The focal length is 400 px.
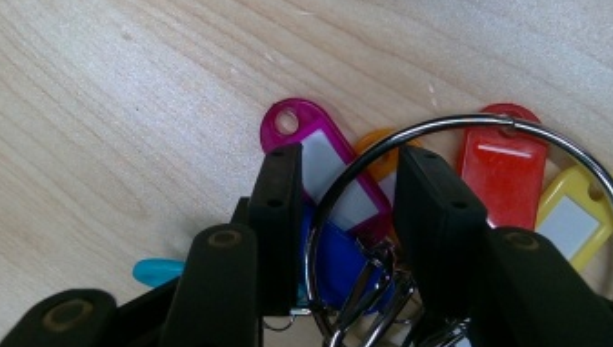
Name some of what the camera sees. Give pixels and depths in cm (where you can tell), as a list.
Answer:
- pink tag (315, 151): 10.9 cm
- big metal ring (479, 124)

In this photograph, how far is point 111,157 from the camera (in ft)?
0.396

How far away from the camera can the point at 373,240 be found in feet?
0.370

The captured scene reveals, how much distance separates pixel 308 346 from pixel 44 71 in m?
0.116

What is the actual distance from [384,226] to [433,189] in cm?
3.9

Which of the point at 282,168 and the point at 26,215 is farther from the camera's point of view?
the point at 26,215

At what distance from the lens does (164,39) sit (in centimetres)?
11.1

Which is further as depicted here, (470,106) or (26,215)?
(26,215)

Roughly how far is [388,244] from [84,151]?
0.312 feet

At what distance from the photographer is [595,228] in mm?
105

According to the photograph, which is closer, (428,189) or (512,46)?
(428,189)

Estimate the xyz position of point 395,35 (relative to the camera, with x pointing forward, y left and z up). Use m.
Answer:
(0.103, -0.024, 0.037)

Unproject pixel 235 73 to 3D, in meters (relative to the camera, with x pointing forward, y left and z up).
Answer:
(0.111, 0.020, 0.028)

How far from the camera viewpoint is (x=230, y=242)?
68 millimetres

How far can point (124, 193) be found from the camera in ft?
0.403

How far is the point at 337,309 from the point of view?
0.116 m

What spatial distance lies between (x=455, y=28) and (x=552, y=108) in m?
0.033

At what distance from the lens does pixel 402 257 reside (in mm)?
113
